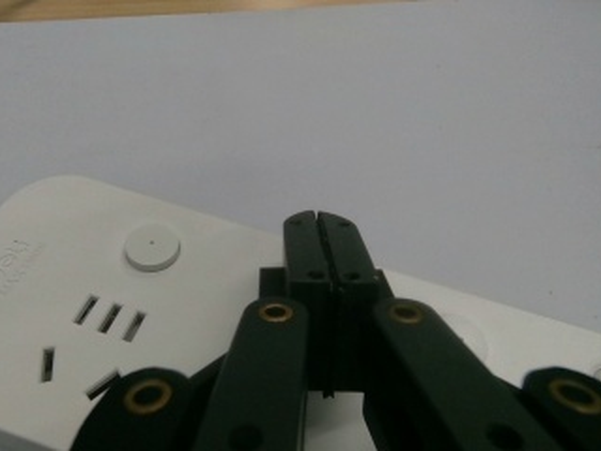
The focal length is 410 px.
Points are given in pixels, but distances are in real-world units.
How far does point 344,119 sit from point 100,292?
15.2 cm

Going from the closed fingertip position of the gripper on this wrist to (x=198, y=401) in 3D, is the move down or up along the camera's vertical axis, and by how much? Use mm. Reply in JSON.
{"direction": "down", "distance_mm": 18}

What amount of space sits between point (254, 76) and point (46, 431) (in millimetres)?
192

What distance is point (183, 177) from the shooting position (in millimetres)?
169

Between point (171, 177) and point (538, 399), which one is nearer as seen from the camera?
point (538, 399)

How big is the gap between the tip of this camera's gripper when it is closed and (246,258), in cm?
1.7

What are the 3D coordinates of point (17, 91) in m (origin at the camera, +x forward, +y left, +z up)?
(0.185, 0.135, 0.064)

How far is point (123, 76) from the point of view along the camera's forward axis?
205mm

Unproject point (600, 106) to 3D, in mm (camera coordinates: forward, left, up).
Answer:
(257, -181, 72)

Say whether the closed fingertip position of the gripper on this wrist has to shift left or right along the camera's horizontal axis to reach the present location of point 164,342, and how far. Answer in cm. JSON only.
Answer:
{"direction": "left", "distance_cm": 3.4}

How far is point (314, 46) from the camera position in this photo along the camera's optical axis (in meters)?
0.253

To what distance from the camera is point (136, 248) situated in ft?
0.343

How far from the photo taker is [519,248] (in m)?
0.174

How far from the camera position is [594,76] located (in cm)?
28.1

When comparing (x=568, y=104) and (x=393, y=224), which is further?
(x=568, y=104)

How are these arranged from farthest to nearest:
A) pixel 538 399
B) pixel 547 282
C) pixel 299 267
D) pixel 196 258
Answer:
1. pixel 547 282
2. pixel 196 258
3. pixel 299 267
4. pixel 538 399

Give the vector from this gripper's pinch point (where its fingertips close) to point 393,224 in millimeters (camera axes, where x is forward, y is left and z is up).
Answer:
(57, -36, 8)

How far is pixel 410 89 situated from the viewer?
0.780ft

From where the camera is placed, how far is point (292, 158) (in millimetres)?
186

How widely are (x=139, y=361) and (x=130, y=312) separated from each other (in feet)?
0.041

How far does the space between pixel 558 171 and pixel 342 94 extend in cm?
11.6

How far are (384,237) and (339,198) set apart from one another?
0.026 metres

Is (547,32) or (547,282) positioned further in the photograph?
(547,32)

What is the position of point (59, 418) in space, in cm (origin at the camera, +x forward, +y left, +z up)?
(8.0, 4.9, -3.9)

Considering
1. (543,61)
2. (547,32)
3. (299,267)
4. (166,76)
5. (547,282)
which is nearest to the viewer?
(299,267)

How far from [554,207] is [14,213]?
213mm

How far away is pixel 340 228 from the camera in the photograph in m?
0.096
